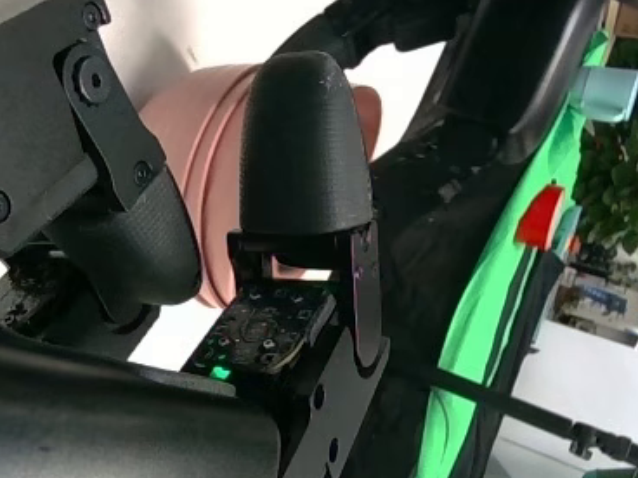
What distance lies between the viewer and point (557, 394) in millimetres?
1916

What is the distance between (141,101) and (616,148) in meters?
3.538

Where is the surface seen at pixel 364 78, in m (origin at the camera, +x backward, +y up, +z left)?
(-0.581, 0.135, -0.038)

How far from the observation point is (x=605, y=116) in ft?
3.449

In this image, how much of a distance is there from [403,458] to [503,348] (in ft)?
1.421

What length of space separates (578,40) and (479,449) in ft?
3.500

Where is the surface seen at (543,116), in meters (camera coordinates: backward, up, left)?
(-0.251, 0.044, -0.081)

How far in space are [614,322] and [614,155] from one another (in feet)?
6.677

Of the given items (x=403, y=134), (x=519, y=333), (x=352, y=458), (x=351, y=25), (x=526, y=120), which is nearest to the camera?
(x=526, y=120)

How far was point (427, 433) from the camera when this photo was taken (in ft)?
2.956

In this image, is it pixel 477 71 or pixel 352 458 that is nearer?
pixel 477 71

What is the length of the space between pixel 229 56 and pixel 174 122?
0.094 m

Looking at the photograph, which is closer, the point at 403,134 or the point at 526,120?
the point at 526,120

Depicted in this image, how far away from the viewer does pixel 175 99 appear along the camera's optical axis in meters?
0.312

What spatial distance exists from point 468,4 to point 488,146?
0.195 ft

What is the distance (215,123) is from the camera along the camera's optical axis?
0.300 meters

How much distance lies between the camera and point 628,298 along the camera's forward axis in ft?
16.738

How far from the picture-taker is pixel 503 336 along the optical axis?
1142mm

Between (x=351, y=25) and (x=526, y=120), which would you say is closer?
(x=526, y=120)

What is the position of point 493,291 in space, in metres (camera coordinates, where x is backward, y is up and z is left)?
(-0.968, -0.075, -0.244)

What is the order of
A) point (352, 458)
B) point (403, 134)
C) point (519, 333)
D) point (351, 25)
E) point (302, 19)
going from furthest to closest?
point (519, 333), point (352, 458), point (403, 134), point (302, 19), point (351, 25)

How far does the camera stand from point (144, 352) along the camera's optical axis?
0.387 m

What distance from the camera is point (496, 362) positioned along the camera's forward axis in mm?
1185
